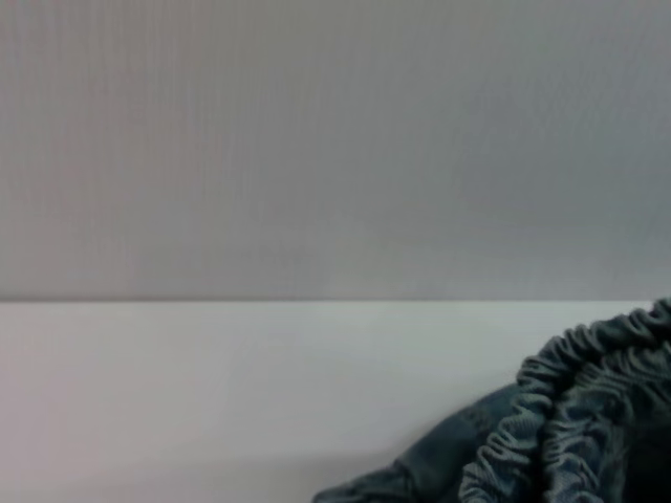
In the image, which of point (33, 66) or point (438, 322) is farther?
point (438, 322)

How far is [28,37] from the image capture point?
9.91 inches

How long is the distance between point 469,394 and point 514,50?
158 millimetres

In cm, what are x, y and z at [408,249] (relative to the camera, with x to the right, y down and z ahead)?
(4.3, -0.2, 34.5)

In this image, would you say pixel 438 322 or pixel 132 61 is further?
pixel 438 322

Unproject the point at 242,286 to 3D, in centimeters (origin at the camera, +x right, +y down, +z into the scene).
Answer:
(-4.6, 1.8, 34.6)

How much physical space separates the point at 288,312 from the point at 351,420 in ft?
0.249

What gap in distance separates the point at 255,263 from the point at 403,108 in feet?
0.369

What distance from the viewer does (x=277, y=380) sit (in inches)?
11.89

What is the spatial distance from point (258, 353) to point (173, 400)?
0.048 m

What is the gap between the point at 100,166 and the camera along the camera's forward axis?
292 mm

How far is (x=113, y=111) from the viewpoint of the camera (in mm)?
275

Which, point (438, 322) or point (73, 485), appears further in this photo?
point (438, 322)

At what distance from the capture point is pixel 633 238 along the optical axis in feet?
1.180

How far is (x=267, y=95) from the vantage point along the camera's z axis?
279 millimetres

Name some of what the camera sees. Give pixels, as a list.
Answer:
- gathered waist (571, 420)

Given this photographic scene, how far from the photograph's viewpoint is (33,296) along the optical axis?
0.332 m

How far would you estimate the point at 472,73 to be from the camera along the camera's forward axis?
284mm
